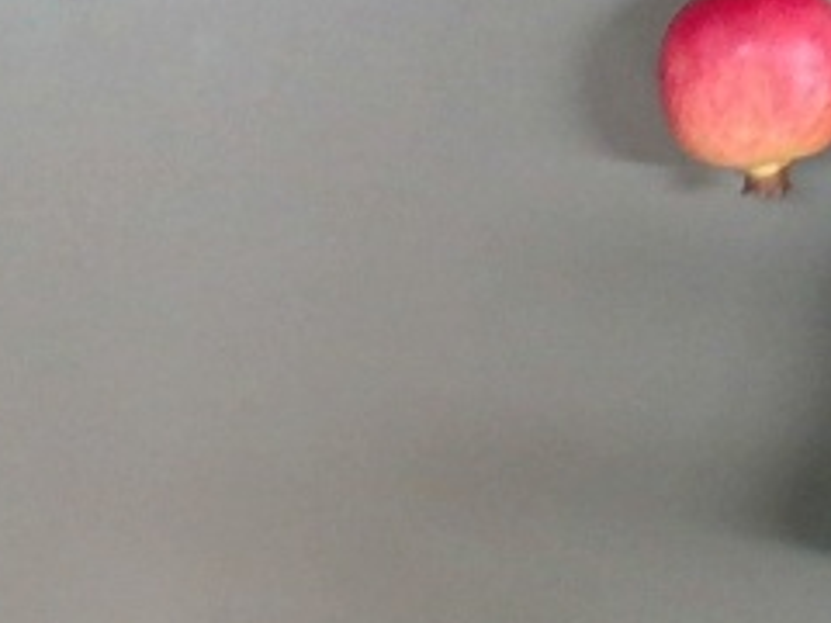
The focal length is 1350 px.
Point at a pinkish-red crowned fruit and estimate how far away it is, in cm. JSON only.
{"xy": [760, 60], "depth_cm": 51.1}
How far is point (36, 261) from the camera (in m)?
0.630
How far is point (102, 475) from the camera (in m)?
0.650
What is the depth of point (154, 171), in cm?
61.6
